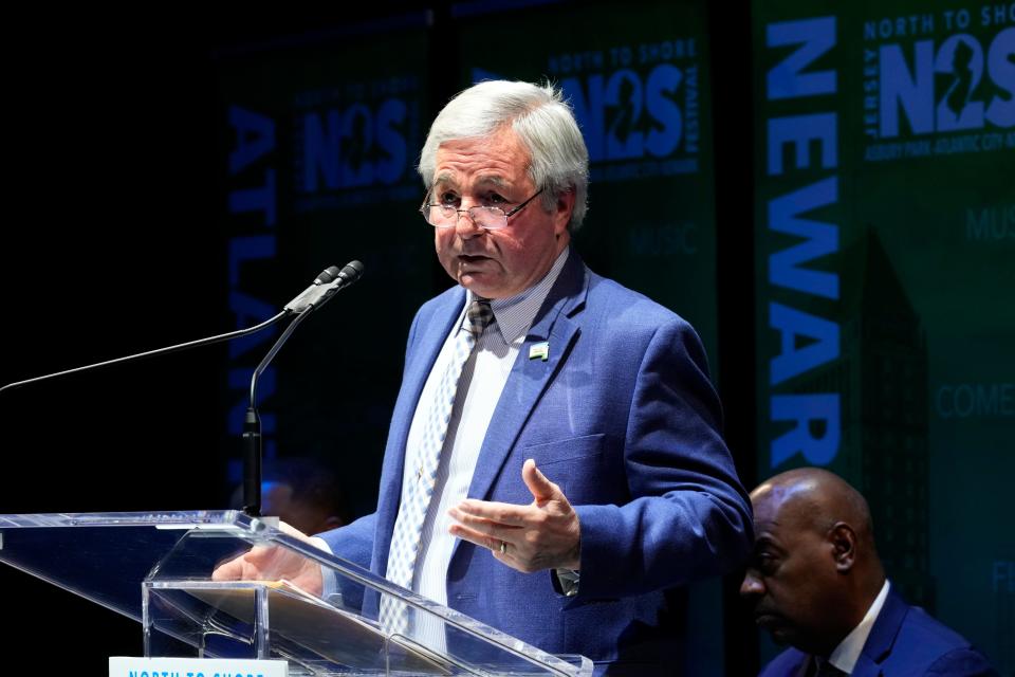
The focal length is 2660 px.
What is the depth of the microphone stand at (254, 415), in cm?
370.3
